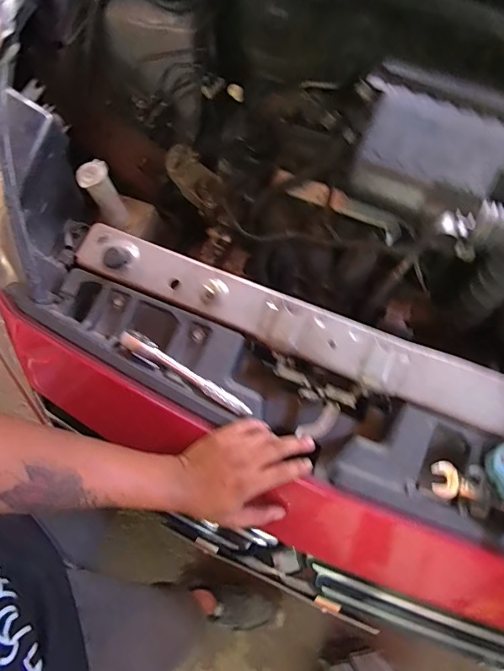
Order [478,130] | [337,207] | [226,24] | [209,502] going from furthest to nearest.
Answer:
1. [226,24]
2. [337,207]
3. [478,130]
4. [209,502]

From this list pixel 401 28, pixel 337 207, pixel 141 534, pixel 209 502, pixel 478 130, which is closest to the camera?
pixel 209 502

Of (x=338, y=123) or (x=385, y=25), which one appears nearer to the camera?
(x=338, y=123)

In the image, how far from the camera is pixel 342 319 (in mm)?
550

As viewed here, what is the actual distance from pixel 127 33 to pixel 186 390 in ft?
2.19

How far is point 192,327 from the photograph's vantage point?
554 millimetres

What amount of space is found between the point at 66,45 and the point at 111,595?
91.9 cm

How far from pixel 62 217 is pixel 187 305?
0.30m

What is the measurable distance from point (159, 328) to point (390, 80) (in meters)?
0.45

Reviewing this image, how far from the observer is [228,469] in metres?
0.44

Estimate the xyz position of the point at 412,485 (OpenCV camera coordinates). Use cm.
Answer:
(19.2, 18.0, 49.1)

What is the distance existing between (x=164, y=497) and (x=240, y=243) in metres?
0.43

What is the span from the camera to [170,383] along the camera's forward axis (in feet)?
1.73

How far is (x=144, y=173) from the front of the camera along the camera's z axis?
0.84 m

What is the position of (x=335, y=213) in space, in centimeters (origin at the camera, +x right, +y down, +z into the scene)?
(13.3, -19.4, 65.1)

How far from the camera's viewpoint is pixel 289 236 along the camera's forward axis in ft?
2.03

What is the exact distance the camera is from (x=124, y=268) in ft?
1.91

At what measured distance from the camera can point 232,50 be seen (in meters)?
0.89

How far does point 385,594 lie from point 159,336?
447 millimetres

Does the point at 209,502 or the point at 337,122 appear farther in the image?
the point at 337,122

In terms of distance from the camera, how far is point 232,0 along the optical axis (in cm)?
77.9

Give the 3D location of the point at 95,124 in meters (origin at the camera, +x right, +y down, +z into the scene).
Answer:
(-0.314, -0.423, 0.818)

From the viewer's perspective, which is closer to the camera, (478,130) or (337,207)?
(478,130)
